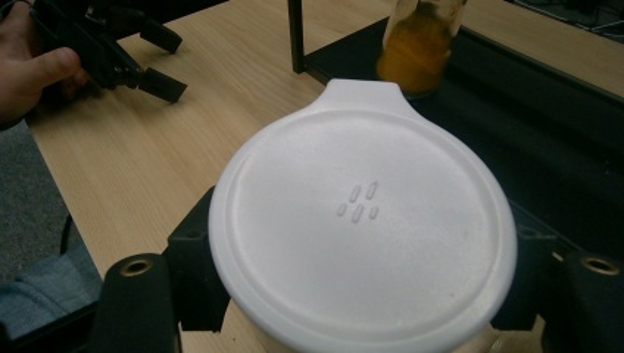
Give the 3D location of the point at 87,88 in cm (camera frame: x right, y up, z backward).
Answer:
(-24.2, 9.4, -34.3)

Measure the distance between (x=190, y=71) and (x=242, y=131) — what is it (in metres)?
0.121

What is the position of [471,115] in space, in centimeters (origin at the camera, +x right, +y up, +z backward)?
(15.0, 5.7, -29.9)

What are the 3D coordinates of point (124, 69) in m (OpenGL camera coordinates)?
(-0.165, 0.094, -0.279)

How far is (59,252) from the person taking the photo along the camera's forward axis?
2.813 feet

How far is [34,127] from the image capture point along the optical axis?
0.307 metres

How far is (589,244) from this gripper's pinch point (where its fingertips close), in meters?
0.215

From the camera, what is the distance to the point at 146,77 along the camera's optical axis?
0.294 metres

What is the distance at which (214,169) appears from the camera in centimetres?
27.6

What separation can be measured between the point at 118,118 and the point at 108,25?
0.287ft

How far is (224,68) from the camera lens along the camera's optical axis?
1.201 feet

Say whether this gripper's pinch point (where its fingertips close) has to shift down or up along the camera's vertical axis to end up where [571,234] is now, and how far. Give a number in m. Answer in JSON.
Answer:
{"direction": "down", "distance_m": 0.034}

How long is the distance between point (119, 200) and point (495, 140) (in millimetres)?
320

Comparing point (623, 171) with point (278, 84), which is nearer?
point (623, 171)

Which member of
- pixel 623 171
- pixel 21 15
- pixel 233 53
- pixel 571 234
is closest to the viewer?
pixel 571 234

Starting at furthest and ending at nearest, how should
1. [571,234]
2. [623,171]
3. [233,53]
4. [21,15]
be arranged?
[233,53], [21,15], [623,171], [571,234]

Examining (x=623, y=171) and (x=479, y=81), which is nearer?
(x=623, y=171)

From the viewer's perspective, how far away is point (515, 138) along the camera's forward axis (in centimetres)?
28.1

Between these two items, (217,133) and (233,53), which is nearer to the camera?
(217,133)

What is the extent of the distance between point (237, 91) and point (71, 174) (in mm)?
169

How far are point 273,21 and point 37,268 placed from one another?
14.98 inches

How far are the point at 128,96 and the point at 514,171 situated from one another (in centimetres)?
37.4

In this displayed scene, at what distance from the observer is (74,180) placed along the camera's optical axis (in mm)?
268

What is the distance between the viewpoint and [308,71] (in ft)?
1.166

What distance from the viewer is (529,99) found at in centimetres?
31.5

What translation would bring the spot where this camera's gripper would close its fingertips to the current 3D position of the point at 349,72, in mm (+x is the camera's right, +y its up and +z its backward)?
(31, 116, -225)

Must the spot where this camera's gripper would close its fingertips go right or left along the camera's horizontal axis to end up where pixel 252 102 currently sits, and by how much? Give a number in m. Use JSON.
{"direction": "left", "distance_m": 0.070}
